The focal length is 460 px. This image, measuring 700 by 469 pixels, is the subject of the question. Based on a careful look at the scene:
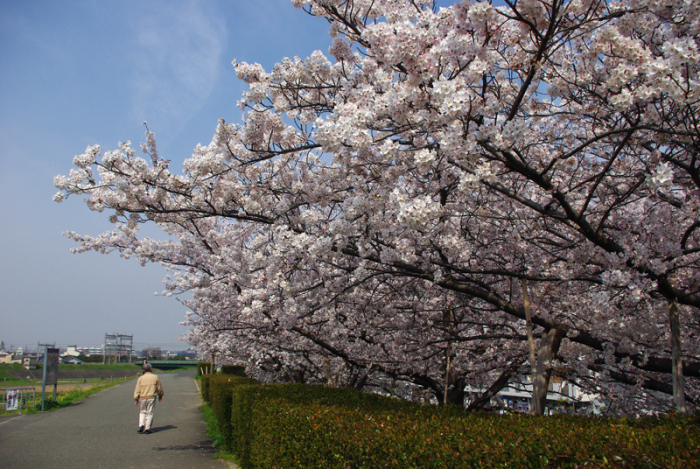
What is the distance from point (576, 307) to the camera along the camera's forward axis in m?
6.90

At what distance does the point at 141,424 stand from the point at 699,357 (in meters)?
10.6

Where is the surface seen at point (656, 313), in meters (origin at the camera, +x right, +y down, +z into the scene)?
(3.92, 1.01, 5.84)

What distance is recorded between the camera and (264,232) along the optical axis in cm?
968

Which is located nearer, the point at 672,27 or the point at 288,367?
the point at 672,27

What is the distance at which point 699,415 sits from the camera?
3.26 metres

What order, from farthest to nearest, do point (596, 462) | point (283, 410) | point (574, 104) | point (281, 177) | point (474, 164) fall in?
point (281, 177), point (574, 104), point (283, 410), point (474, 164), point (596, 462)

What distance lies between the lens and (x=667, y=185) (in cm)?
333

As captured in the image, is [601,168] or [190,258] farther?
[190,258]

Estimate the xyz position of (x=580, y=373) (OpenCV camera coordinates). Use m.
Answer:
(3.69, 2.23, 7.31)

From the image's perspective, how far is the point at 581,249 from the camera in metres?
5.36

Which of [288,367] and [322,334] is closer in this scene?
[322,334]

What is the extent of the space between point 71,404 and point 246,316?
528 inches

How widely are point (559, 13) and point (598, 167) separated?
2626 millimetres

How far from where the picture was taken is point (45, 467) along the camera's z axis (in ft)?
22.9

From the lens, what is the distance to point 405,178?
21.2 ft

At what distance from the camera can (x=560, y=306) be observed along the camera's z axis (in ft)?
23.8

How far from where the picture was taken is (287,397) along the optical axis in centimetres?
565

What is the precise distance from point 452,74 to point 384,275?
316cm

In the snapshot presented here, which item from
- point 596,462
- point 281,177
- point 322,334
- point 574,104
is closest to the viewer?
point 596,462

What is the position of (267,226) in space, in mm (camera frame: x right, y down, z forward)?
(-1437, -139, 7949)

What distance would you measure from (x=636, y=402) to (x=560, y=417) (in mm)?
6017

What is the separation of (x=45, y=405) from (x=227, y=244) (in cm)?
1063
